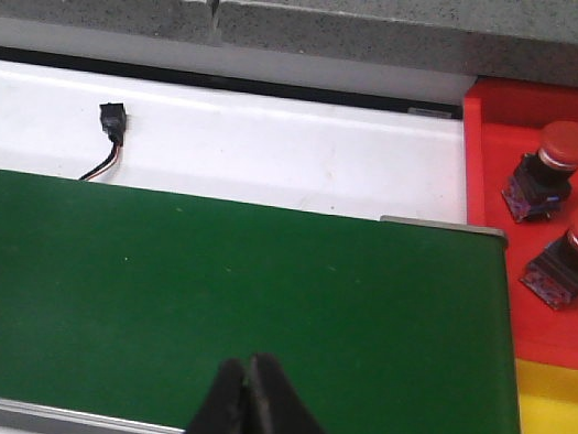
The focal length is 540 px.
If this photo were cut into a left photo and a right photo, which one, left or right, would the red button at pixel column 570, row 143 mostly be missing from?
left
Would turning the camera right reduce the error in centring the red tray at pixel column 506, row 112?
yes
